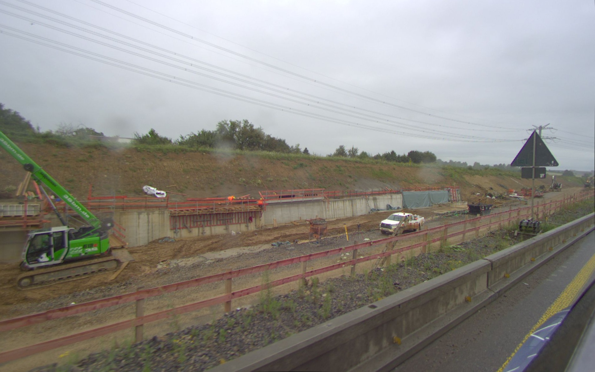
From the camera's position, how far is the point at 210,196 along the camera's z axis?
3407 cm

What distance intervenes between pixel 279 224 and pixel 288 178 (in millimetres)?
10706

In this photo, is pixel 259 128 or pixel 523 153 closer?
pixel 523 153

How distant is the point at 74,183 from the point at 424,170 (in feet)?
230

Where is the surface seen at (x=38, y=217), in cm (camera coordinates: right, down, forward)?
(-1895, 250, 2286)

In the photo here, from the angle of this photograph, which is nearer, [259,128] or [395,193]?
[395,193]

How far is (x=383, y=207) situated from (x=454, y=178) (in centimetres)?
3940

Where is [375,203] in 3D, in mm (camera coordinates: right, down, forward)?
(13045, 3249, 49053)

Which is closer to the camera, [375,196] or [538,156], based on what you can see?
[538,156]

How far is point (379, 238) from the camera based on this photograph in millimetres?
26188

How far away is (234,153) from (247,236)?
19.6 meters

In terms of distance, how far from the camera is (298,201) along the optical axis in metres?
39.3

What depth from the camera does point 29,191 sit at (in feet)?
84.0

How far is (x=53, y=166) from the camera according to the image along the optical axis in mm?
29383

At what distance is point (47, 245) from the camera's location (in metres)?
17.1

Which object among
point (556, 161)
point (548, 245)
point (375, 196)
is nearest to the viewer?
point (548, 245)

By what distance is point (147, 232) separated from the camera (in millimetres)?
27874

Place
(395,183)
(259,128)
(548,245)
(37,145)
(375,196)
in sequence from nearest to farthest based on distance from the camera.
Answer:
(548,245)
(37,145)
(375,196)
(395,183)
(259,128)

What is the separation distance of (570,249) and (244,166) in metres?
37.8

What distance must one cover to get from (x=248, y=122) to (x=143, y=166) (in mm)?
34425

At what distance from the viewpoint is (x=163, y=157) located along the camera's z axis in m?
37.2

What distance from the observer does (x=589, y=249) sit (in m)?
7.20

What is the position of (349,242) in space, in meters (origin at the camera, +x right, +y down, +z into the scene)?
(4.44, 4.62, 24.63)
